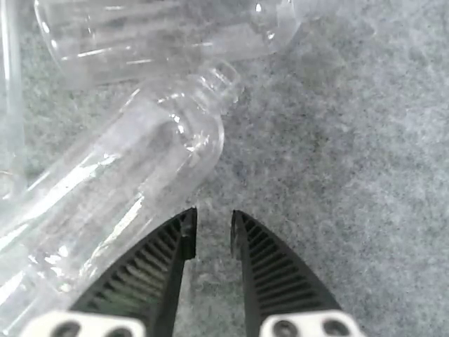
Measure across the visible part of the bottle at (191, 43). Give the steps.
Physical size ≈ 10.7 cm
Edges: (47, 43), (287, 43)
Size in the image = 287 − 47 = 240 px
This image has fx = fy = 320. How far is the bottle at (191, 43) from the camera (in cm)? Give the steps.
Depth = focal length × physical size / size in the image = 320 × 10.7 / 240 = 14.3 cm
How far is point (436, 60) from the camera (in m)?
0.151
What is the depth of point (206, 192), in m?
0.138
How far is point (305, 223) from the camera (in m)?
0.140
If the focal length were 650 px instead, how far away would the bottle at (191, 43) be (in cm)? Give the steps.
Depth = focal length × physical size / size in the image = 650 × 10.7 / 240 = 29.0 cm
